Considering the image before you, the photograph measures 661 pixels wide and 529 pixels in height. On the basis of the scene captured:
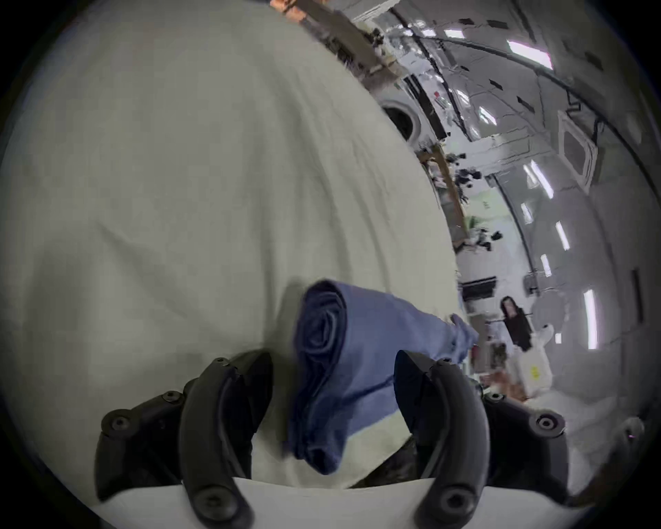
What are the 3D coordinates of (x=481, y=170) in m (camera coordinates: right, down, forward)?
(5.091, -3.194, 4.868)

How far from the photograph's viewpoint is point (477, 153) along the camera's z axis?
14.715 ft

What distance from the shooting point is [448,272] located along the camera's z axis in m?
0.719

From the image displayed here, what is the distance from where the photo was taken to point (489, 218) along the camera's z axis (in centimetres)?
387.2

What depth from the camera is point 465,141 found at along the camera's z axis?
15.836ft

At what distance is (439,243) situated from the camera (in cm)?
66.4

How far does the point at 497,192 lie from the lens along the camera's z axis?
3909mm

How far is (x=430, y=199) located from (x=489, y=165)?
694.0cm

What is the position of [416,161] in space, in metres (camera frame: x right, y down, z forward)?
(0.402, -0.487, 0.785)

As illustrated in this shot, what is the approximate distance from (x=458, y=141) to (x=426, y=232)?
7.378 m

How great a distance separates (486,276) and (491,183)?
149.64 inches

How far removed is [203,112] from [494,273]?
219.34 inches

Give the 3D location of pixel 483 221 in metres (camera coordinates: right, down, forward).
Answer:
(3.900, -1.116, 3.969)

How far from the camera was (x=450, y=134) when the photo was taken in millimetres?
5037

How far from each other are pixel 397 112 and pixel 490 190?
5.182 m

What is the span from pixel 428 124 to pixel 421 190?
917 mm

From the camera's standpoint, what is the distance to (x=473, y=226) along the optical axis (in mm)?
3522

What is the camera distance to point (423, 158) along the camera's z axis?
4.491 ft
